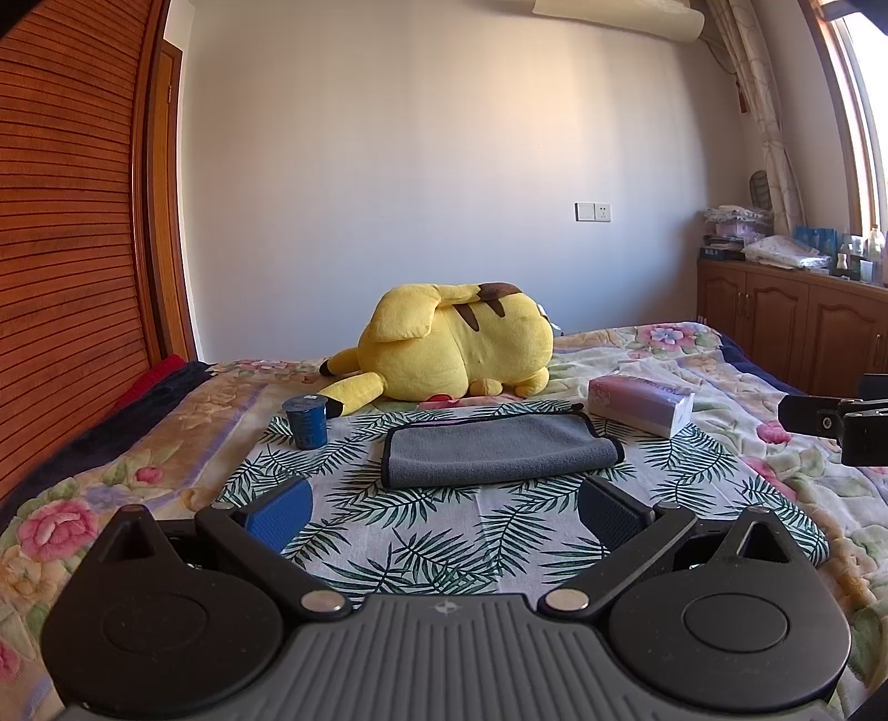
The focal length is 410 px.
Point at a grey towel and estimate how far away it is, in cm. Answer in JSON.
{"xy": [479, 451], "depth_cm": 52.5}
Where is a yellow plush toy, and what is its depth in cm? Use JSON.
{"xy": [454, 341], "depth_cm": 77.5}
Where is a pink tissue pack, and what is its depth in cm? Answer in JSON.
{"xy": [642, 404], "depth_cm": 55.3}
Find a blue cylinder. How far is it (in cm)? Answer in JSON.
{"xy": [306, 411], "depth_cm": 55.1}
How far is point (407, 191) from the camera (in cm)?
160.6
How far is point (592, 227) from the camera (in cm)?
167.7
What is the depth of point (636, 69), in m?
1.405
